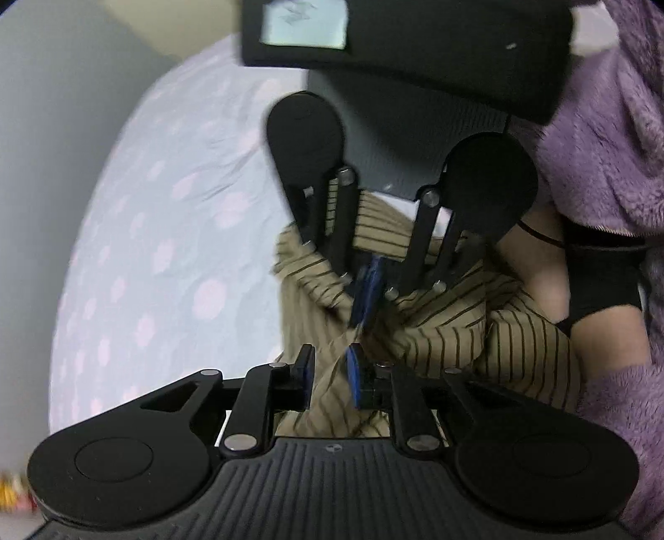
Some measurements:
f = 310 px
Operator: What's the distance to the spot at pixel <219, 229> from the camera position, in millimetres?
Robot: 399
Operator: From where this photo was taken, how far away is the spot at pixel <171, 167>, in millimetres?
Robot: 518
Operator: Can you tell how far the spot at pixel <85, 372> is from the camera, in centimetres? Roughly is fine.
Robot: 51
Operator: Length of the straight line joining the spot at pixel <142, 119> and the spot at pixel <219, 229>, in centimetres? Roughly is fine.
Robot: 65
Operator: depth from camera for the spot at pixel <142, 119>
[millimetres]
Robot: 706
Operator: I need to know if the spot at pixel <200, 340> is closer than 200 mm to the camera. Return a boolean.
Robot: False
